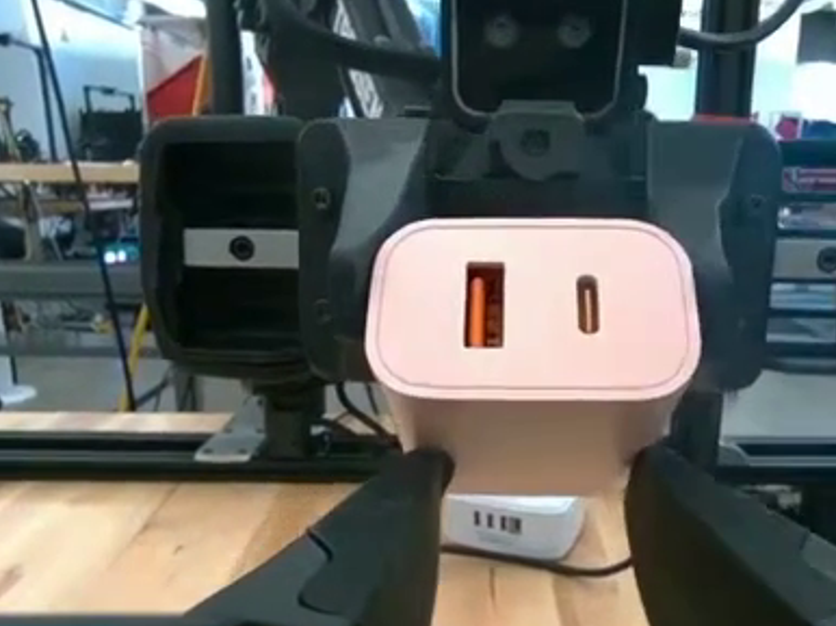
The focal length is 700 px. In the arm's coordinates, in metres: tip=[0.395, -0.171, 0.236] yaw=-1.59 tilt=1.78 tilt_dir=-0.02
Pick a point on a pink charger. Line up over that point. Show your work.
Pink charger: at (533, 306)
Where the gripper would land: (542, 479)
Gap right in the image ≈ -0.003 m
Gap up in the image ≈ -0.010 m (measured in the arm's xy plane; from this camera angle, the point appears above the landing spot)
Image right, in the arm's axes = (cos(yaw), sin(yaw)) = (cos(-1.59), sin(-1.59)) = (-0.019, -1.000)
Image up, in the arm's axes = (-sin(yaw), cos(yaw)) = (1.000, -0.019)
Move = gap right × image right + gap up × image up = -0.003 × (-0.019, -1.000) + (-0.010) × (1.000, -0.019) = (-0.010, 0.003) m
Target = tip + move = (0.395, -0.171) + (-0.010, 0.003) = (0.385, -0.168) m
Length of the move = √((-0.010)² + 0.003²) = 0.010 m
Lined up before the move (within 0.02 m)? 0.010 < 0.02, so yes
